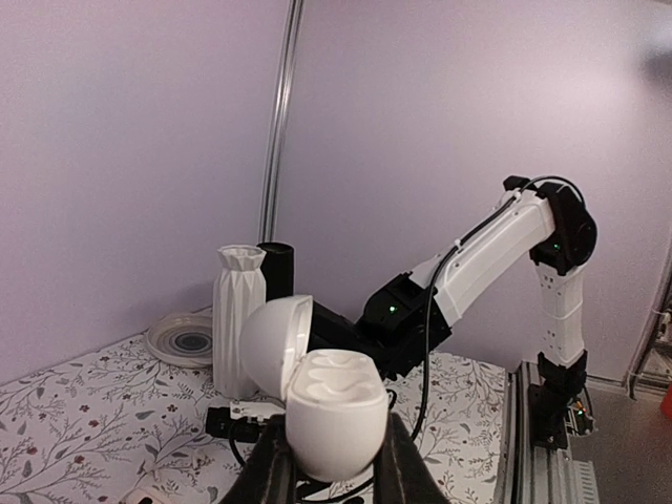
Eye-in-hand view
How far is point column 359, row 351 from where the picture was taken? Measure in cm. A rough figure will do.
32 cm
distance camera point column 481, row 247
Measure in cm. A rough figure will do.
35 cm
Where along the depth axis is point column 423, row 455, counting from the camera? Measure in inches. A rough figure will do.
18 in
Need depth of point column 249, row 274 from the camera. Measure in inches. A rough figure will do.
19 in
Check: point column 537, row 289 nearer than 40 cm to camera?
no
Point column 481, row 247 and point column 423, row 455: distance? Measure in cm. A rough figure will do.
32 cm
